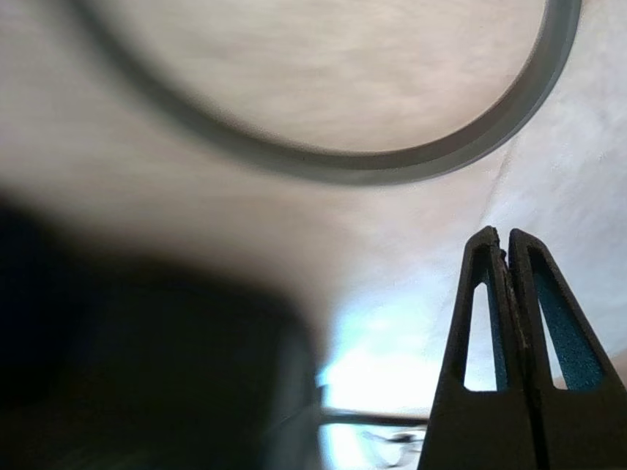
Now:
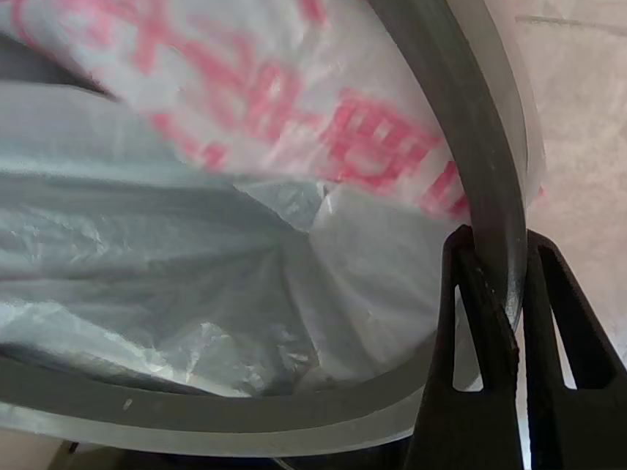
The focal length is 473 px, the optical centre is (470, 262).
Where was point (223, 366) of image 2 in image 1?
out of view
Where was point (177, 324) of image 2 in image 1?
out of view
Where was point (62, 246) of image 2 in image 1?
out of view
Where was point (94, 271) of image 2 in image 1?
out of view
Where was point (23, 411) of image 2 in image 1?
out of view
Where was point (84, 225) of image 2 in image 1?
out of view
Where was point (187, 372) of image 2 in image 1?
out of view
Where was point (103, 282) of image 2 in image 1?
out of view
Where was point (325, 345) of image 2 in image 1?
out of view
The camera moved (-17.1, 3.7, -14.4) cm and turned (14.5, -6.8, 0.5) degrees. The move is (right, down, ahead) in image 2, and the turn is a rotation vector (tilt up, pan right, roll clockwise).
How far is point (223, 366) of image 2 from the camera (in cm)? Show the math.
Same point in image 1: out of view, so can't triangulate
Depth by eye: about 19.8 cm
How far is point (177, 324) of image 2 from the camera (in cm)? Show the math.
Same point in image 1: out of view, so can't triangulate
Depth by eye: about 19.8 cm
